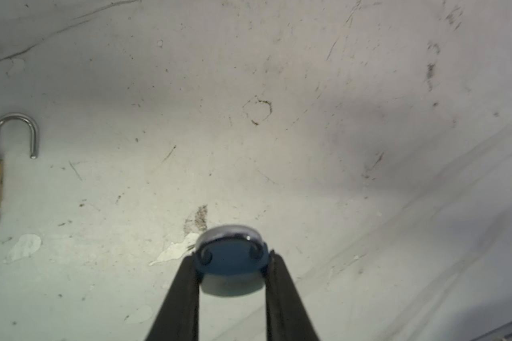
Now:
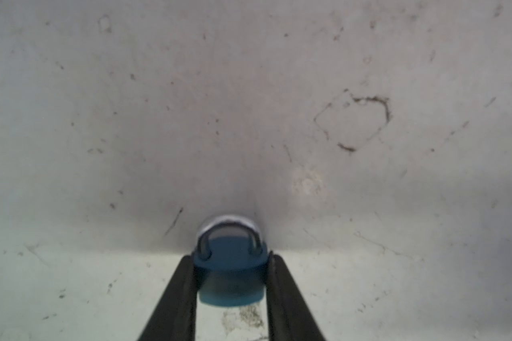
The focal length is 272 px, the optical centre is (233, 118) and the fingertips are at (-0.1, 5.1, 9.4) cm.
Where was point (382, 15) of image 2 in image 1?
[269, 68]
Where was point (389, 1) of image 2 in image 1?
[272, 63]
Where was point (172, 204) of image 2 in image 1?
[170, 142]
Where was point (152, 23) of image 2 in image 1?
[181, 49]
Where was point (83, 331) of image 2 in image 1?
[88, 236]
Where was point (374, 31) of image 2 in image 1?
[266, 73]
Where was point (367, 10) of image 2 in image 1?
[264, 65]
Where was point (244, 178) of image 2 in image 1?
[209, 132]
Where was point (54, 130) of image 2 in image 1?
[116, 89]
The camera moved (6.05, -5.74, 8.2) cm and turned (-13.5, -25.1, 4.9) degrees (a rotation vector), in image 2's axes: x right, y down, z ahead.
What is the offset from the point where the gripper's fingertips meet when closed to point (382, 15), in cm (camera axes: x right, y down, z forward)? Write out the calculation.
Same point in image 1: (269, 68)
Lens distortion: small
Without the rotation = (269, 68) rotated by (13.5, 25.1, -4.9) degrees = (408, -30)
Disparity in y = -30 - 15 = -45 px
Pixels from centre = -30 - 118 = -148 px
Depth = (focal length * move down - pixels from centre * move ahead) / disparity = (272 * (-5.74) - (-148) * 8.2) / (-45) = (-1561.28 - (-1213.6)) / (-45) = -347.68 / (-45) = 7.7 cm
Right of the camera = (x - centre x) * depth / focal length = (382 - 233) * 7.7 / 272 = 4.2 cm
Down from the camera = (y - centre y) * depth / focal length = (15 - 118) * 7.7 / 272 = -2.9 cm
Offset = (right, down, depth) - fingertips = (4.2, -2.9, 7.7) - (-0.1, 5.1, 9.4) = (4.3, -8.0, -1.7) cm
Is that point where the fingertips would close? no
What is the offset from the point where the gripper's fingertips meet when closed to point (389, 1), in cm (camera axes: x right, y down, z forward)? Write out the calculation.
Same point in image 1: (272, 63)
Lens distortion: small, but non-square pixels can throw off triangulation
Depth by eye ~ 8.0 cm
Right of the camera ~ 4.6 cm
Down from the camera ~ -3.2 cm
Offset = (right, down, depth) - fingertips = (4.6, -3.2, 8.0) - (-0.1, 5.1, 9.4) = (4.7, -8.3, -1.4) cm
Is that point where the fingertips would close? no
